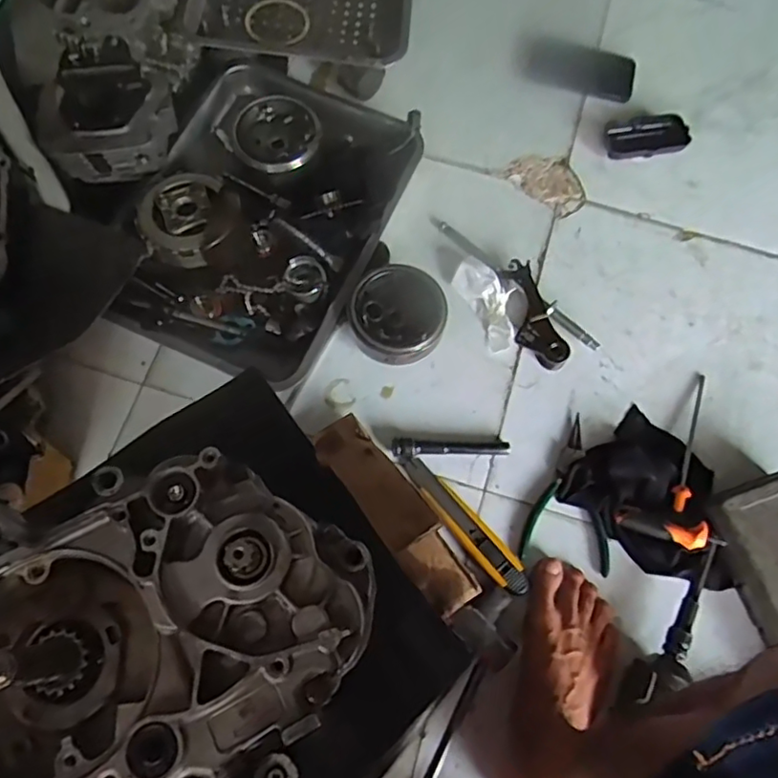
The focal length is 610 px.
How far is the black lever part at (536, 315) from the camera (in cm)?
71.7
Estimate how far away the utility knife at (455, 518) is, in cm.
63.9
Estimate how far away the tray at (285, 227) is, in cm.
72.2
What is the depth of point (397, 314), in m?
0.657
